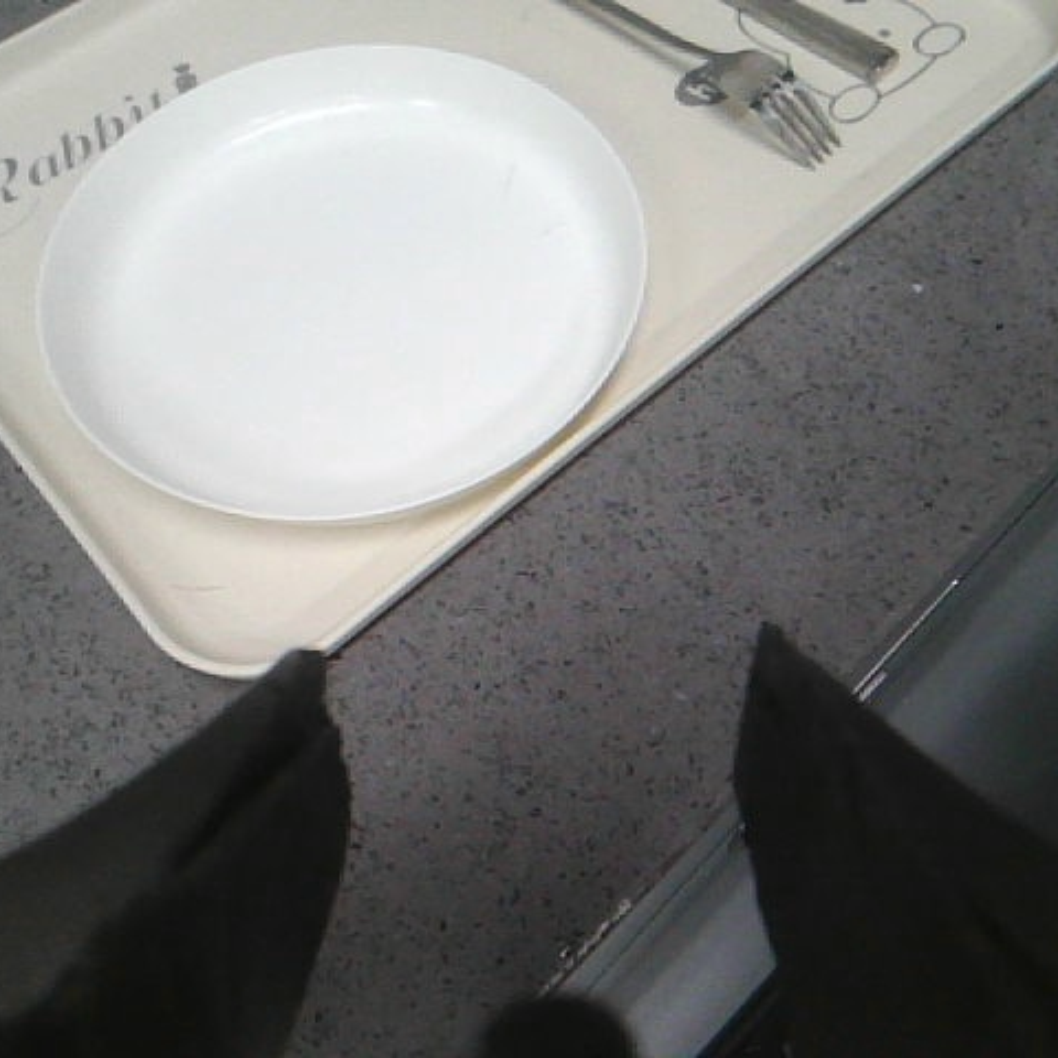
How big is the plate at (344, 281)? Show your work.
Actual span ~ 18.3 cm
Edges: (40, 284), (642, 284)
Span in the image = 642 - 40 = 602 px
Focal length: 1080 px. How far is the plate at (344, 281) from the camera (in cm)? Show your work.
Depth = focal length * actual span / span in the image = 1080 * 18.3 / 602 = 32.8 cm
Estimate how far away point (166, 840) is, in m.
0.08
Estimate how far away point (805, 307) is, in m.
0.34
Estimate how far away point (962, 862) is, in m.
0.08
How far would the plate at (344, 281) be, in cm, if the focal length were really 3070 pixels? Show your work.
Depth = focal length * actual span / span in the image = 3070 * 18.3 / 602 = 93.3 cm
